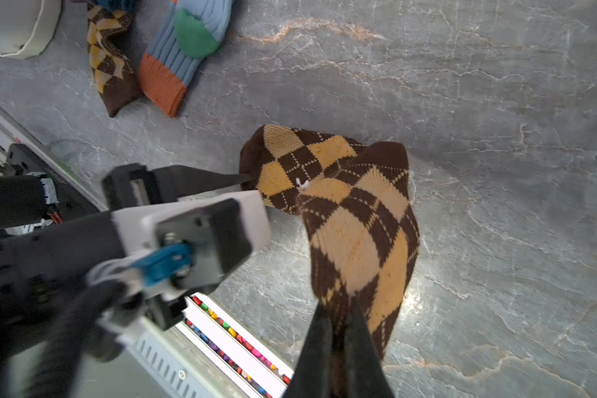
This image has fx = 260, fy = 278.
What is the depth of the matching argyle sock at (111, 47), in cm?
29.1
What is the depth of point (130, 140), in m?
0.31
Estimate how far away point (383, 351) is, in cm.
11.2
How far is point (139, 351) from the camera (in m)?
0.32
